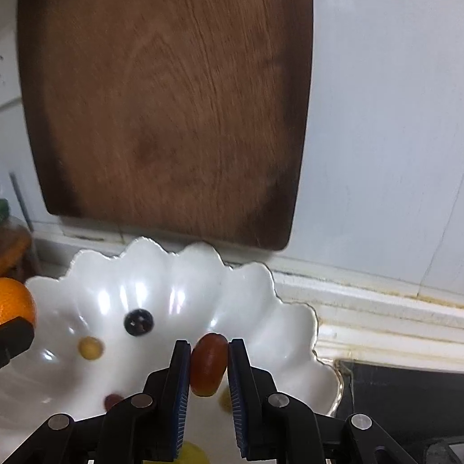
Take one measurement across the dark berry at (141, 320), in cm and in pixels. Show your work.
Actual size ≈ 3.0 cm
Endpoints: (125, 329), (152, 315)
Apparent size = sqrt((152 - 125)^2 + (329 - 315)^2) = 30 px
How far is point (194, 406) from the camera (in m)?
0.210
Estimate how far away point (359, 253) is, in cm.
23.3
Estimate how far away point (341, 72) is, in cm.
14.2
